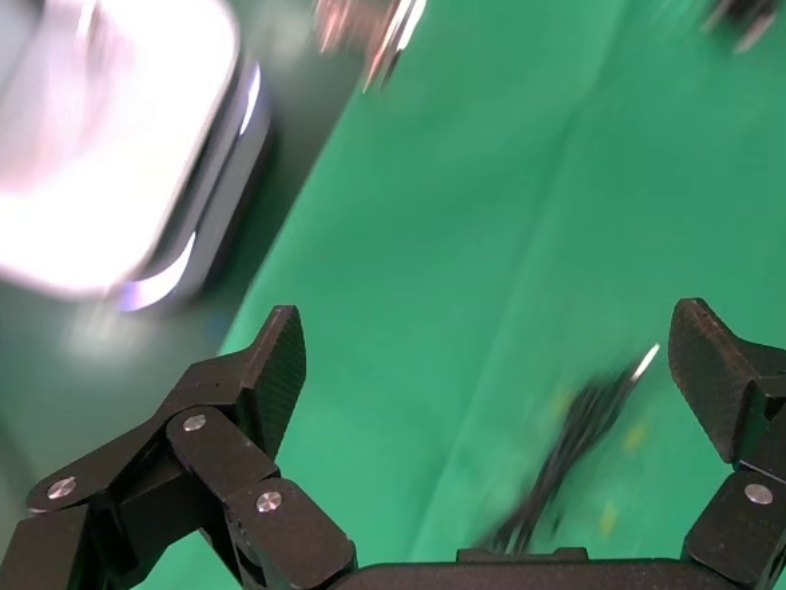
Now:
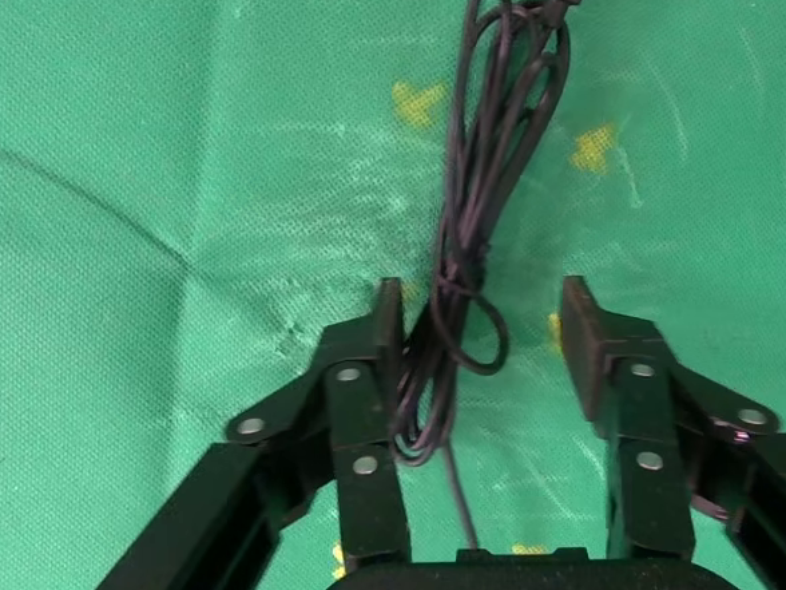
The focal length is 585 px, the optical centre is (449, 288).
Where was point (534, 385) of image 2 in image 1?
[595, 552]
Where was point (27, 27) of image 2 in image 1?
[419, 356]
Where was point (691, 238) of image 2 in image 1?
[678, 493]
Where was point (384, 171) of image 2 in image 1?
[544, 437]
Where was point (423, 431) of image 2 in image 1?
hidden
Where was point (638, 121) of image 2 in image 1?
[658, 434]
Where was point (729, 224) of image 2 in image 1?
[697, 489]
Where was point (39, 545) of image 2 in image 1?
hidden
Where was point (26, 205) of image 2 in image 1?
[397, 424]
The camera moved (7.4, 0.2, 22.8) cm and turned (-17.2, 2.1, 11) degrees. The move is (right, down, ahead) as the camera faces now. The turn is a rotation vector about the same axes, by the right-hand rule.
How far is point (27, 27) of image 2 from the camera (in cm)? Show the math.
In image 1: (419, 356)
Lens distortion: small
With the camera's turn undone = (419, 356) rotated by (17.2, -2.1, -11) degrees = (394, 187)
Shift in x = 394 - 27 = 367 px
Pixels from centre = 394 - 449 = -55 px
Depth = (focal length * move right - pixels from centre * move ahead) / shift = (585 * 7.4 - (-55) * 22.8) / 367 = (4329 - (-1254)) / 367 = 5583 / 367 = 15.2 cm
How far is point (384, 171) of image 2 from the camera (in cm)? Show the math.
In image 1: (544, 437)
Lens distortion: small
With the camera's turn undone = (544, 437) rotated by (17.2, -2.1, -11) degrees = (529, 241)
Shift in x = 529 - 384 = 145 px
Pixels from centre = 529 - 449 = 80 px
Depth = (focal length * move right - pixels from centre * move ahead) / shift = (585 * 7.4 - 80 * 22.8) / 145 = (4329 - 1824) / 145 = 2505 / 145 = 17.3 cm
